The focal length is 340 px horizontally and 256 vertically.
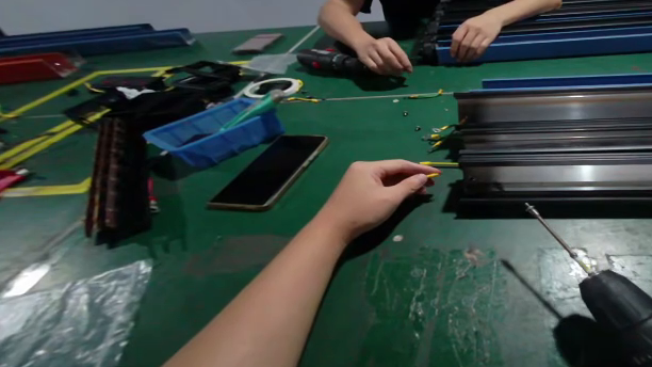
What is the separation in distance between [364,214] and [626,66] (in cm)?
61.4

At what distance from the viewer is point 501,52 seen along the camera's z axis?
1.935 ft

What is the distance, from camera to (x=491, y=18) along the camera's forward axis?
1.923 ft

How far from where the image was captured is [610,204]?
29.3cm

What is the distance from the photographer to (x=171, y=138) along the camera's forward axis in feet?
1.986

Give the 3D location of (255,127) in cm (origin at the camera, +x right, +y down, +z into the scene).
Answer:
(-9.1, -10.6, 56.4)

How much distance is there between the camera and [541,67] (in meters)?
0.547

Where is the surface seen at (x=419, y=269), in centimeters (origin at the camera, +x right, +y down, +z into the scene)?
(8.2, 10.7, 32.0)

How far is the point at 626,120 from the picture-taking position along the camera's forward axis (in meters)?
0.323

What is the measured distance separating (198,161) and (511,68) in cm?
55.4

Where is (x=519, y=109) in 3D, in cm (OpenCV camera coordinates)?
(23.7, -12.7, 39.0)

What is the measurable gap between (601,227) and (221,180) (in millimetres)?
477

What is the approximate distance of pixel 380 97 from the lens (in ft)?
2.032

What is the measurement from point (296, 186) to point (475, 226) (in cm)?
24.0

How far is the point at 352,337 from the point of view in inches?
11.91

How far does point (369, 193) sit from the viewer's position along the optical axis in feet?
1.097
